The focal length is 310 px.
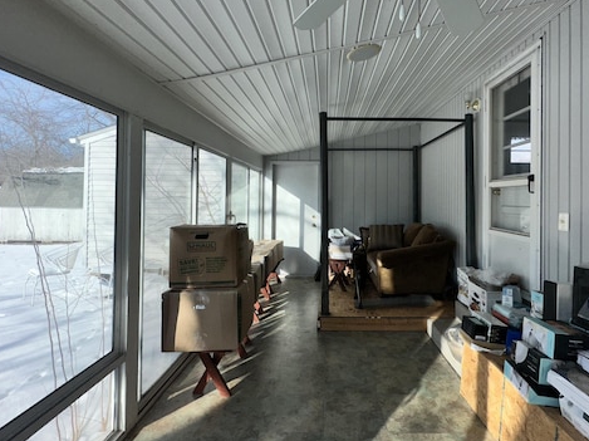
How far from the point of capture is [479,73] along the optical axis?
3063 millimetres

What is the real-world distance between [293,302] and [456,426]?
2.82m

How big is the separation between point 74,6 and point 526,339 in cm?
283

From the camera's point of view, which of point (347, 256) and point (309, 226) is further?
point (309, 226)

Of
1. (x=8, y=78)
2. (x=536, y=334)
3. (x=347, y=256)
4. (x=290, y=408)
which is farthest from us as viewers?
(x=347, y=256)

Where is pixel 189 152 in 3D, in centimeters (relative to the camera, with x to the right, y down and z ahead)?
(-94, -64, 296)

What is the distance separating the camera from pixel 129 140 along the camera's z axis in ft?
6.76

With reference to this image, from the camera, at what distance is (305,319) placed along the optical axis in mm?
3938

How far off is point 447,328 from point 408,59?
2539mm

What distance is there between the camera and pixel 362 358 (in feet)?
9.62

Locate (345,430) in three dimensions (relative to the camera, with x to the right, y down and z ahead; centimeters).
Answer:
(34, 131, 208)

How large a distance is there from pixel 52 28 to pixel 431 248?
3.61 metres

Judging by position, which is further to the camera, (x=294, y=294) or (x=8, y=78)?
(x=294, y=294)

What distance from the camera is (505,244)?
9.37 feet

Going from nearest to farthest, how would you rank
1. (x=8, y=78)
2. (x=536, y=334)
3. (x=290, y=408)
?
(x=8, y=78), (x=536, y=334), (x=290, y=408)

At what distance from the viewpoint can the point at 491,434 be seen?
1.94 meters

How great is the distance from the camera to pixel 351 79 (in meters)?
2.80

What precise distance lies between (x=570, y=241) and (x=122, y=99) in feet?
10.0

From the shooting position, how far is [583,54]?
1759mm

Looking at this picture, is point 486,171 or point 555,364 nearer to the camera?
point 555,364

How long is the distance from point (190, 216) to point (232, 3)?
1973mm

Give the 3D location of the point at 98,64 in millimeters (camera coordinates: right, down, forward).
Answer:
(-1047, -855, 1765)

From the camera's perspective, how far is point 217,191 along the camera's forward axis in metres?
3.71
